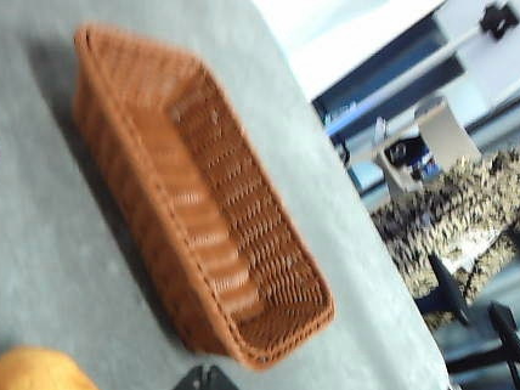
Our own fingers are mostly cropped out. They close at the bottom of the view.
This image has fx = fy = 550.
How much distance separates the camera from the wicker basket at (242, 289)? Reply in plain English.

The wicker basket appears at a camera distance of 50.0 cm.

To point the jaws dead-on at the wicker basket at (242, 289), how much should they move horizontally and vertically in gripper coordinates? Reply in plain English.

The in-plane displacement from the gripper axis to the wicker basket at (242, 289) amounts to 3.4 cm to the right and 11.8 cm down.

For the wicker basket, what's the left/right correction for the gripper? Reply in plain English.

I need to move sideways to line up with the wicker basket, and the move is 3.4 cm to the right.

